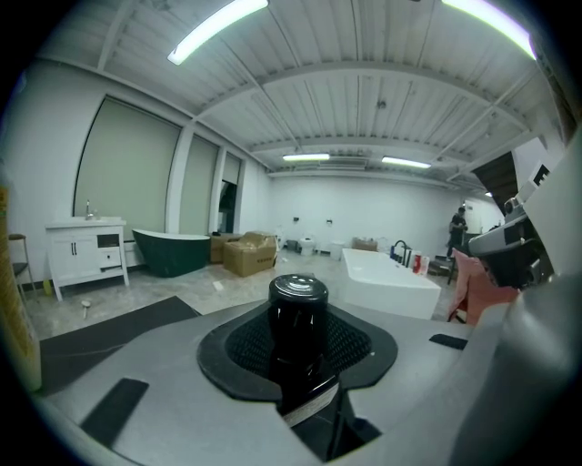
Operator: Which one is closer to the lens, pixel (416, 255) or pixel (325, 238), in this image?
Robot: pixel (416, 255)
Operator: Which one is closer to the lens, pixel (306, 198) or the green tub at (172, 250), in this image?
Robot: the green tub at (172, 250)
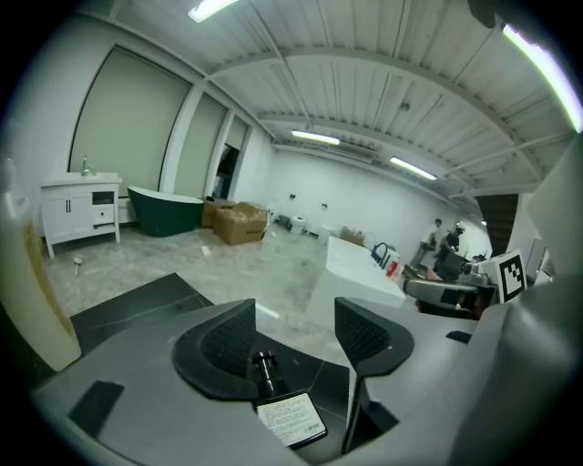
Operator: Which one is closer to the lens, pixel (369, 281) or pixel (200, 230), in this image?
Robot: pixel (369, 281)
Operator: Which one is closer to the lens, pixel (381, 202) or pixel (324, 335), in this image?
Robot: pixel (324, 335)
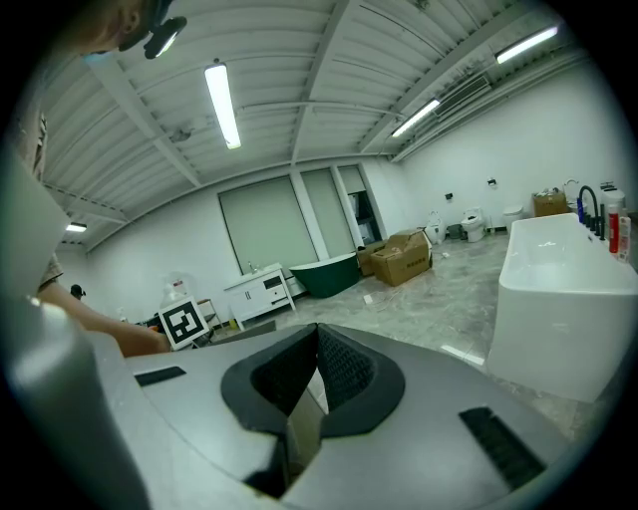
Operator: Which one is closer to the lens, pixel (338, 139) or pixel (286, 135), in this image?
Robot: pixel (286, 135)
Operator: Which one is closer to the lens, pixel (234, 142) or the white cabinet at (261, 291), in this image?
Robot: pixel (234, 142)
